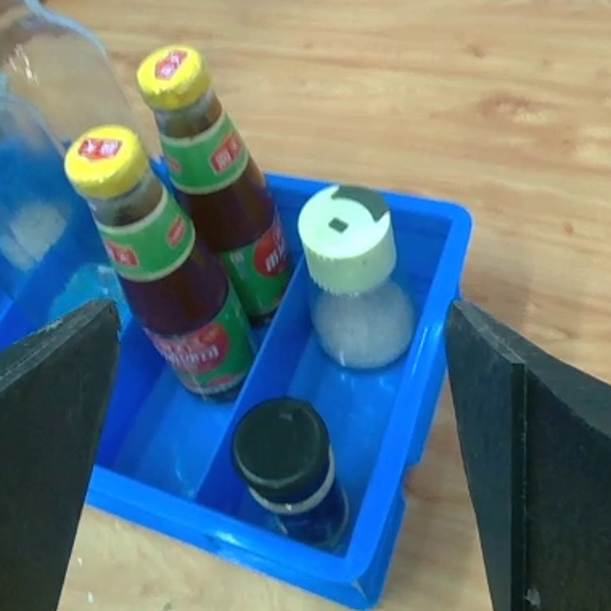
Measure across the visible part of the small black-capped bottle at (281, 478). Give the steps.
Real size ≈ 3.7 cm
Edges: (248, 488), (334, 464)
Size in the image = sqrt((334 - 248)^2 + (488 - 464)^2) = 89 px
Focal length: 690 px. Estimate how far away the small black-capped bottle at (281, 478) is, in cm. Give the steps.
Depth = focal length * real size / size in the image = 690 * 3.7 / 89 = 28.7 cm
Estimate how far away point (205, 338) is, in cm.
35.9
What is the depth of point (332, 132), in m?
0.55
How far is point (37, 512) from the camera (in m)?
0.11
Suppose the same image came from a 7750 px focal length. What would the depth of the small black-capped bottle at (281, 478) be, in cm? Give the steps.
Depth = focal length * real size / size in the image = 7750 * 3.7 / 89 = 322.2 cm
